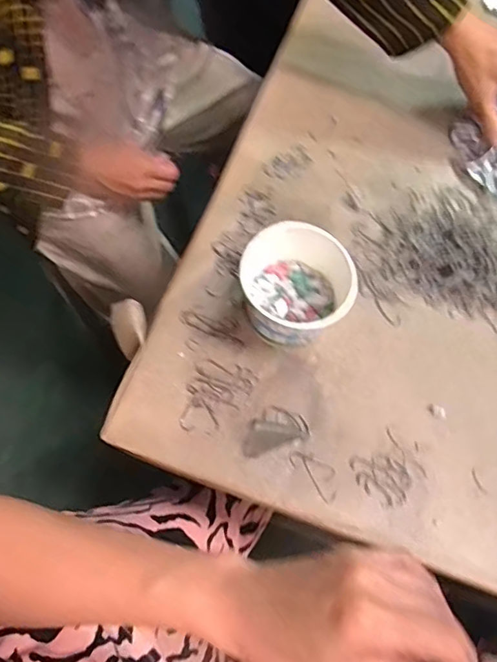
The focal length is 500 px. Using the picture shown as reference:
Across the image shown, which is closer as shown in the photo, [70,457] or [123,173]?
[123,173]

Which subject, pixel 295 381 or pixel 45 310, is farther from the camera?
pixel 45 310

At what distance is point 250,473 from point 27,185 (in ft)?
1.402

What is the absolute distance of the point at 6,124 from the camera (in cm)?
53.5

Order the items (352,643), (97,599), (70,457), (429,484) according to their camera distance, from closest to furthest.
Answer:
1. (352,643)
2. (97,599)
3. (429,484)
4. (70,457)

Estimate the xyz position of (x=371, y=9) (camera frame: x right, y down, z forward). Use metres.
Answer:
(0.124, -0.323, 0.501)

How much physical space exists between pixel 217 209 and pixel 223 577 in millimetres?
352

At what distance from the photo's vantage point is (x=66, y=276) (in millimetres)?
745

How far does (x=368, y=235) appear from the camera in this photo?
1.675 feet

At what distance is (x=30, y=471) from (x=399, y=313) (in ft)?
3.383

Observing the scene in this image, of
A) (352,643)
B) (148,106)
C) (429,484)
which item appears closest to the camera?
(352,643)

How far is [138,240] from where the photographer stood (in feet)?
2.290

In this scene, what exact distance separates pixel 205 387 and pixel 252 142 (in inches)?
10.84

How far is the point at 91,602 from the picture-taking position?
27.6 centimetres

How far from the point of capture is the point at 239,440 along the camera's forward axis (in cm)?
43.3

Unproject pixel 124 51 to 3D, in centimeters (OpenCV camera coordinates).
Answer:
(-15.2, -34.2, 61.2)

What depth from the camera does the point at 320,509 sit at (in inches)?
16.22

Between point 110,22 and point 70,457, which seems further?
point 70,457

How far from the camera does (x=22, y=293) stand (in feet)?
4.041

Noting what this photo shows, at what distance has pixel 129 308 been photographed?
48.3cm

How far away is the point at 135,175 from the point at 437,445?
44.4 cm

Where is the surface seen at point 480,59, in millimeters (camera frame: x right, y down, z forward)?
(233, -272, 500)

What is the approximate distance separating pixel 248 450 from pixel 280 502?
50 millimetres
